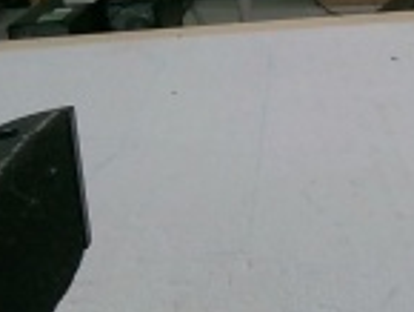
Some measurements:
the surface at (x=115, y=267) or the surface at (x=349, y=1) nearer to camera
surface at (x=115, y=267)
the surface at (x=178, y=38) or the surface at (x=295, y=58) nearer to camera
surface at (x=295, y=58)
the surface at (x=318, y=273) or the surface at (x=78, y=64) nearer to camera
surface at (x=318, y=273)
